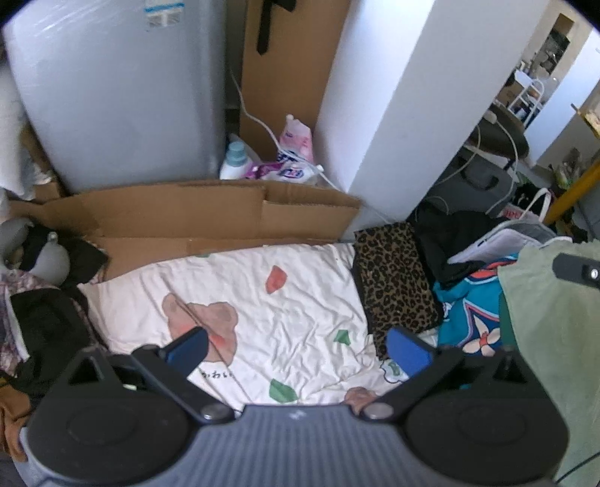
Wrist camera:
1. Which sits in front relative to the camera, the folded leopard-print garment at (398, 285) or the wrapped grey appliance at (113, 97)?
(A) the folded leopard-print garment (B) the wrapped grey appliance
(B) the wrapped grey appliance
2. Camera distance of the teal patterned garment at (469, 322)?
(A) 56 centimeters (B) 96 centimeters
(A) 56 centimeters
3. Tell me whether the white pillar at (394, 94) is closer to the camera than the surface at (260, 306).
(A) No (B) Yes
(B) Yes
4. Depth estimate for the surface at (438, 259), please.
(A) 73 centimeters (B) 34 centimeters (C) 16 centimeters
(A) 73 centimeters
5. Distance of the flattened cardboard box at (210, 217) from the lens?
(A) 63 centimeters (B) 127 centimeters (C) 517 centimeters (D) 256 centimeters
(A) 63 centimeters
